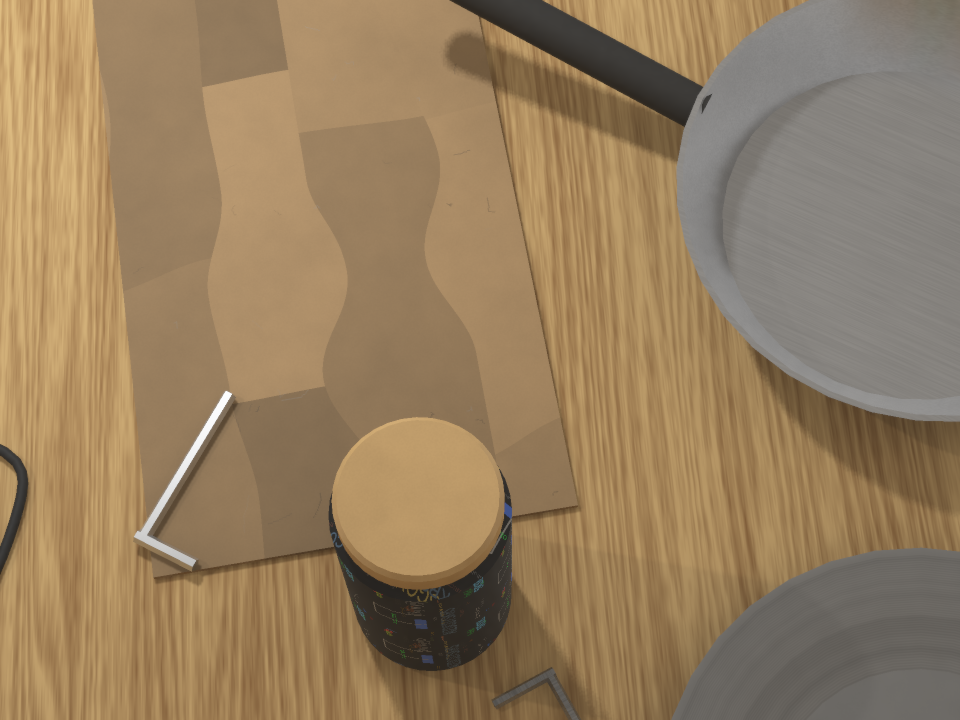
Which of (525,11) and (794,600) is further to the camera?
(525,11)

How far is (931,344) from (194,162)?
1.266 feet

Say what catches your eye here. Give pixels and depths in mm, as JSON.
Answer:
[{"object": "jar", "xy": [424, 542], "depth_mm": 695}]

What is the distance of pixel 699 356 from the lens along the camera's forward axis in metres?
0.888

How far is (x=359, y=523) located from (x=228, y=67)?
34.6 centimetres

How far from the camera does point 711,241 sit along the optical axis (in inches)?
35.03

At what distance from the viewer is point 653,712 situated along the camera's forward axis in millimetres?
820

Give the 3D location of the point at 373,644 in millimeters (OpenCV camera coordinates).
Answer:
(-49, 130, 820)

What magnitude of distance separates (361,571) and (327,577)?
142 mm

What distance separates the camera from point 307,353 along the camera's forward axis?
0.888m

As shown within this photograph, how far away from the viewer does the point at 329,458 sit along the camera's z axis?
0.867 metres

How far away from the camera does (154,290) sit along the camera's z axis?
90.3cm

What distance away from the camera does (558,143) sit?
3.068ft

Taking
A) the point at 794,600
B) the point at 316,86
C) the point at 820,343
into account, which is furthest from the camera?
the point at 316,86

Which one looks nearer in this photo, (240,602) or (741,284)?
(240,602)

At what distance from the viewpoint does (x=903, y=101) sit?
93.7cm

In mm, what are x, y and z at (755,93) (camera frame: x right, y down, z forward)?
(142, -137, 921)

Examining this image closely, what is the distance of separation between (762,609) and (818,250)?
0.195 metres
